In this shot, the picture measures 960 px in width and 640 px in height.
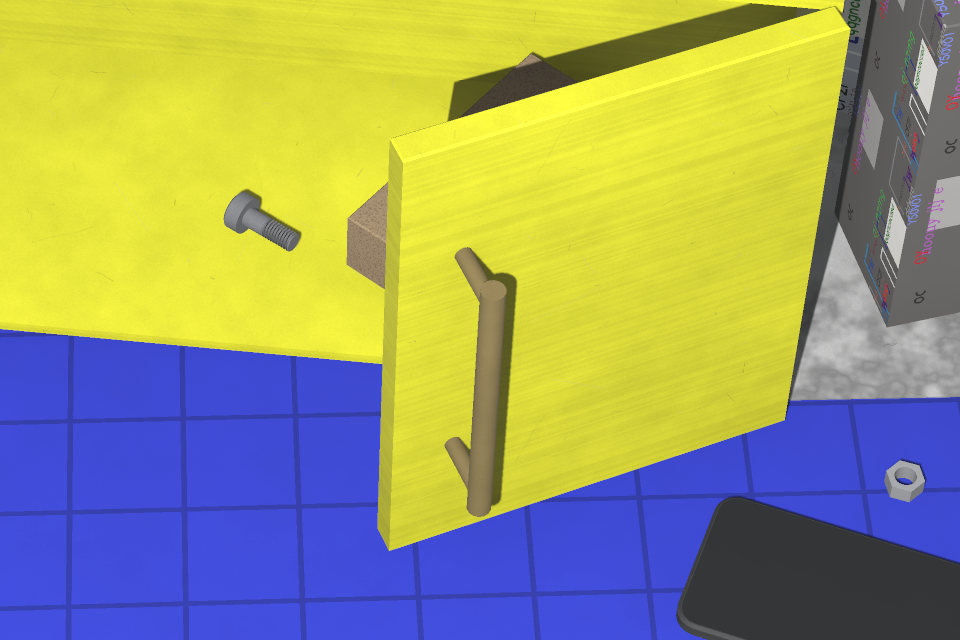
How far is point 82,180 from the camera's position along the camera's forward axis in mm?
1849

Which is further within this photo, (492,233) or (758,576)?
(758,576)

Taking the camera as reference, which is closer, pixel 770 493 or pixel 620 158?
pixel 620 158

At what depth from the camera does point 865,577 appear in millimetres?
1716

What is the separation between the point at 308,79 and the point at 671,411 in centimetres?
29.0

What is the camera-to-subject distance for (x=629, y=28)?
6.107ft

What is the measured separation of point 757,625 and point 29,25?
494mm

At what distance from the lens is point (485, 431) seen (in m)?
1.615

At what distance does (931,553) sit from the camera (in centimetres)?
173.6

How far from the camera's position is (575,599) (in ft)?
5.617

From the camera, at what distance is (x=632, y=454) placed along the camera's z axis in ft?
5.721

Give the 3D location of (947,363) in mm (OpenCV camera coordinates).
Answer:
(223, 21, 1805)

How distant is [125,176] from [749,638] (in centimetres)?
39.6

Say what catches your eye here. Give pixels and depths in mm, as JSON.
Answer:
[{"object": "bolt", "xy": [258, 222], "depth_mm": 1819}]

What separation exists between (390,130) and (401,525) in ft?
0.827

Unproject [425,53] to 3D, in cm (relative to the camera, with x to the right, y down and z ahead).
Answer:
(-2.7, -13.3, 188.8)

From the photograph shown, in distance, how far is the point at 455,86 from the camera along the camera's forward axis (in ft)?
6.227

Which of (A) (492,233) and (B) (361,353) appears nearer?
(A) (492,233)
